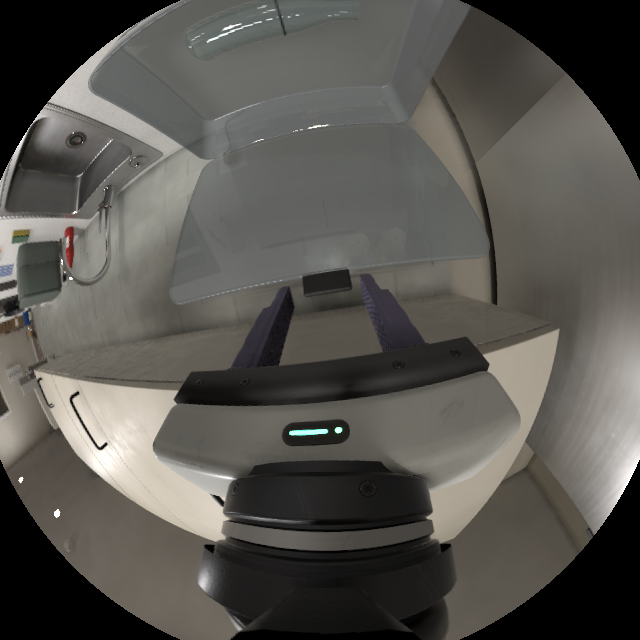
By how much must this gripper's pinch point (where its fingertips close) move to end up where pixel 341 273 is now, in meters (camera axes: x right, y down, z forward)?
(0.016, -0.019, 0.003)

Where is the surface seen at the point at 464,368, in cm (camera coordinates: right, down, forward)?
(5.1, 1.7, 6.0)

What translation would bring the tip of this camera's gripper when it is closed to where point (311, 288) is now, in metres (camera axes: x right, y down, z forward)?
(-0.015, -0.003, 0.004)

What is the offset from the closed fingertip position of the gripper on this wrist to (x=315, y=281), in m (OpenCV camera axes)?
(-0.011, -0.011, 0.005)

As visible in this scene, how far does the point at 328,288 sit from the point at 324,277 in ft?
0.042

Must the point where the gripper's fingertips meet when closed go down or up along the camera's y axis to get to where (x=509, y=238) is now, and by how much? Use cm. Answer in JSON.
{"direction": "up", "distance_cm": 16.2}

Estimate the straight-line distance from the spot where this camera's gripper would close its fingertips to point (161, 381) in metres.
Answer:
0.245

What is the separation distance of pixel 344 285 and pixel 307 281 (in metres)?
0.038

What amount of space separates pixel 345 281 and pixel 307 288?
0.039 meters

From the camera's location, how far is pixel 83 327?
59.6 centimetres

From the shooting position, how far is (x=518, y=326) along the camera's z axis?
0.184 meters

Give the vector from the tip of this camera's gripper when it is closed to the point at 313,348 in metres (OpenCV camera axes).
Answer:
(-0.014, 0.064, 0.055)

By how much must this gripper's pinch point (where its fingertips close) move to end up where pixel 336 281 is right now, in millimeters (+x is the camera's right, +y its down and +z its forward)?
(10, -10, 2)

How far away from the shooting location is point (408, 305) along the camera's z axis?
402mm

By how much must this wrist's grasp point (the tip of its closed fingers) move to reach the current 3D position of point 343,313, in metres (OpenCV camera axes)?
(0.042, 0.015, 0.224)

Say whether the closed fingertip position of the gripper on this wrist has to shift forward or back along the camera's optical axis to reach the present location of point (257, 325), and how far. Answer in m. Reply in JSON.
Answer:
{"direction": "back", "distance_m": 0.065}

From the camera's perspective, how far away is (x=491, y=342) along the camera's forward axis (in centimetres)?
17.5

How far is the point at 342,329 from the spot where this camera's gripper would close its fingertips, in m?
0.125

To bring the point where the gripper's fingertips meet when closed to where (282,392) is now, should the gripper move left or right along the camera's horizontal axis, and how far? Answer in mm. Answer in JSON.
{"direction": "left", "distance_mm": 19}

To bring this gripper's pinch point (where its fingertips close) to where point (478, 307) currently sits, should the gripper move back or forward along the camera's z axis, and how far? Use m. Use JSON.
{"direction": "forward", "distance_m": 0.091}
